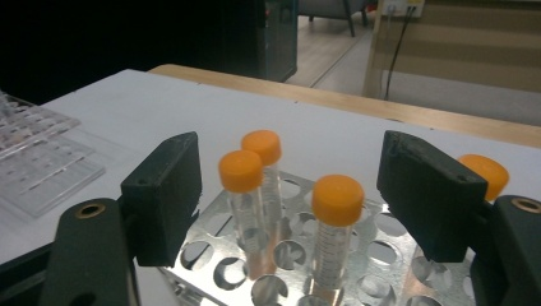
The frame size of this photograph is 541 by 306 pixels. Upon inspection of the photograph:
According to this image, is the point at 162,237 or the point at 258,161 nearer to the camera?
the point at 162,237

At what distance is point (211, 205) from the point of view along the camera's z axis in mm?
185

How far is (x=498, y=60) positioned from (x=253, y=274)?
153.7 cm

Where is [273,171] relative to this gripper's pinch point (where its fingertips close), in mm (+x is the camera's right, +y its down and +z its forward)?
(-7, 4, 40)

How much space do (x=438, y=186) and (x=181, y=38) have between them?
148.0cm

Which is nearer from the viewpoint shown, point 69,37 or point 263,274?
point 263,274

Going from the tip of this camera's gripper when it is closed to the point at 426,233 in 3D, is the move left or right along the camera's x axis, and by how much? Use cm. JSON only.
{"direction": "right", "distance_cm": 3.7}

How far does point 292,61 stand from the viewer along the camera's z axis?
82.86 inches

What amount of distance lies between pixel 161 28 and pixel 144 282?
1281mm

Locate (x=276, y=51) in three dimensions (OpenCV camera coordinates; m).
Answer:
(0.039, -0.657, 1.796)

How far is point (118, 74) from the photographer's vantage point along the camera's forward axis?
58.5 centimetres

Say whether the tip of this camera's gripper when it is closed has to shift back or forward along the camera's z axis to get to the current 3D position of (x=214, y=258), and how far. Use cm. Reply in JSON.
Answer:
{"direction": "forward", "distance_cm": 4.1}

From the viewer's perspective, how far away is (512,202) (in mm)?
66

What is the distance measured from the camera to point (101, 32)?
0.972m

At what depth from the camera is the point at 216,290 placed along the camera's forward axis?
0.140 m

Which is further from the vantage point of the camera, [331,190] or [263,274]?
[263,274]

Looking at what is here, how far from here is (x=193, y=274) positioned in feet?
0.481

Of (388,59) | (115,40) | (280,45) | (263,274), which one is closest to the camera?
(263,274)

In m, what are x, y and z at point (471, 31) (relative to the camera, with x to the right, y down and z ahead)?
(0.878, -0.532, 1.200)

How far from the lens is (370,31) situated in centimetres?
346.8

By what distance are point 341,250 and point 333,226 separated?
1.9cm

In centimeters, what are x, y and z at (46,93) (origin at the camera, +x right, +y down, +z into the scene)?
(-67.1, -17.8, 82.5)

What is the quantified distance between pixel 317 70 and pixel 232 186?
8.047ft

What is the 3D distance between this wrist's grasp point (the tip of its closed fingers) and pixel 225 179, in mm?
34

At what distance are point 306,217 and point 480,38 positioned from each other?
1.460 meters

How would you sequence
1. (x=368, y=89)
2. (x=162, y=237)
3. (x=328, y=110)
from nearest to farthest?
1. (x=162, y=237)
2. (x=328, y=110)
3. (x=368, y=89)

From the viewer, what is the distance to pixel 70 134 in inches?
15.48
